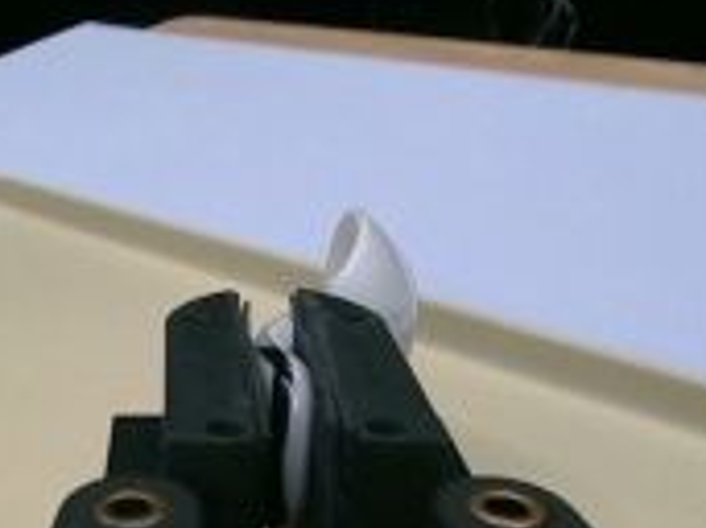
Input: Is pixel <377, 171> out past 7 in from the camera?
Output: yep
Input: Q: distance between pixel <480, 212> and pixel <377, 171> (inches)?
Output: 2.3 in
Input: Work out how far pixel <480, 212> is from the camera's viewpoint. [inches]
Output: 14.2 in
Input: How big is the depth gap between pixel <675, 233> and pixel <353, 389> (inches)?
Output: 9.9 in
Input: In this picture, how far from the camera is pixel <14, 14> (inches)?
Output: 47.7 in
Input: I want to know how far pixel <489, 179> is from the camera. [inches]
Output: 15.2 in
